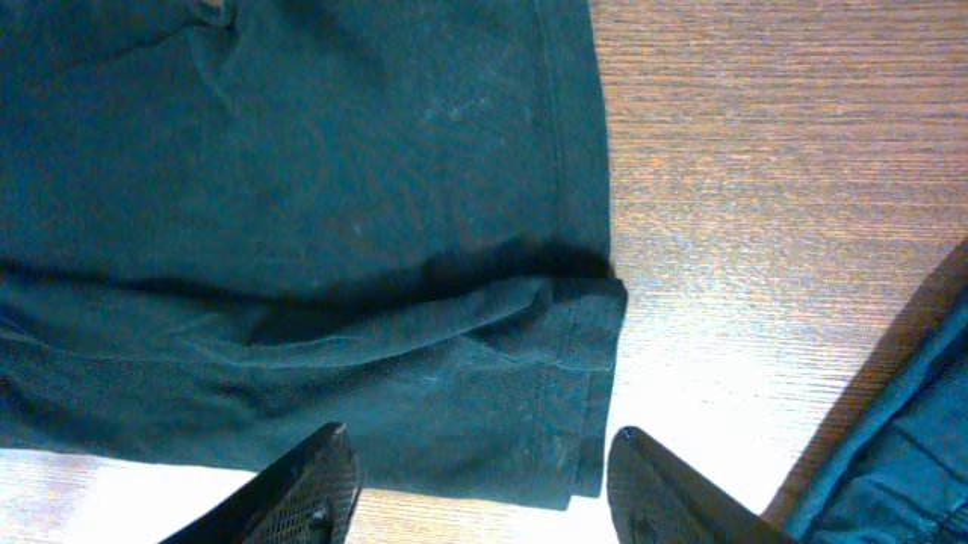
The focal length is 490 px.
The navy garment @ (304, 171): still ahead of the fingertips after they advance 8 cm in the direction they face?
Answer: yes
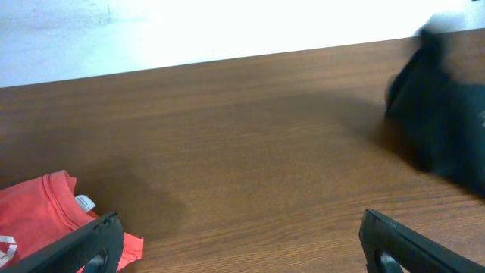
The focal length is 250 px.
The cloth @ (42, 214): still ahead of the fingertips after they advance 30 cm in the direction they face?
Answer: no
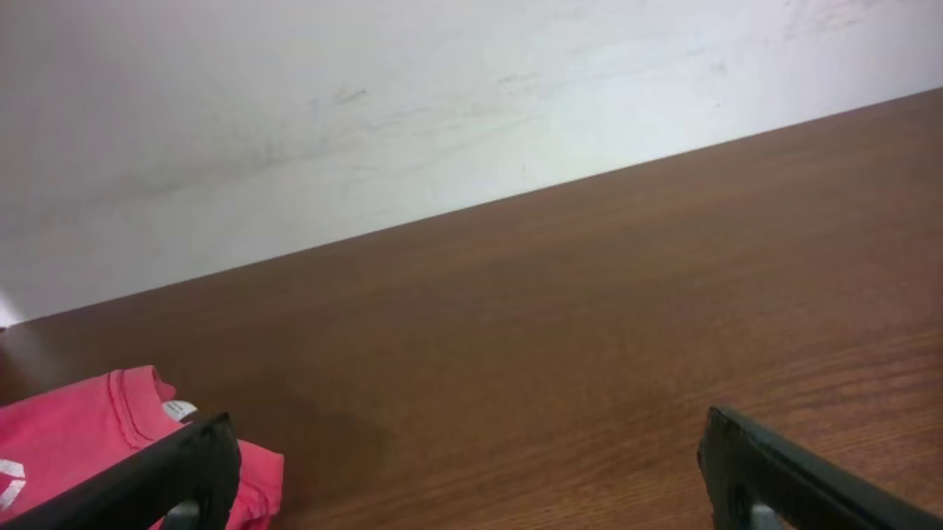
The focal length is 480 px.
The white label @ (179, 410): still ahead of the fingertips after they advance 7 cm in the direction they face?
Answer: yes
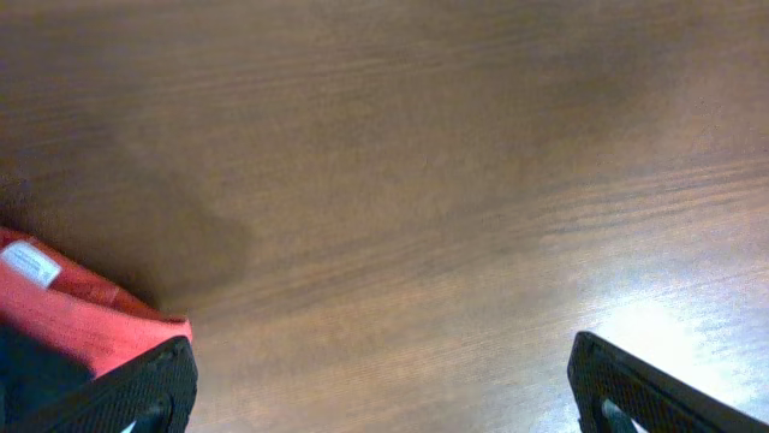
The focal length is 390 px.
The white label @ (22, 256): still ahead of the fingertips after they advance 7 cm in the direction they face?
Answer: yes
